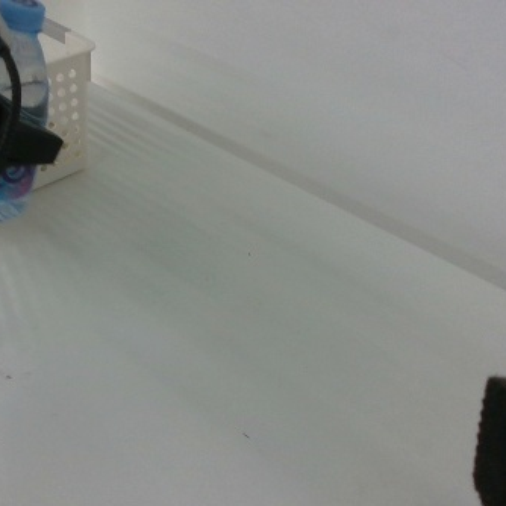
To point right at the bottle at x=34, y=94, the image-frame shift for the gripper is up.
Relative to the gripper, the bottle at x=34, y=94 is on the left.
To be level with the bottle at x=34, y=94, the gripper must still advance 14.8 inches.
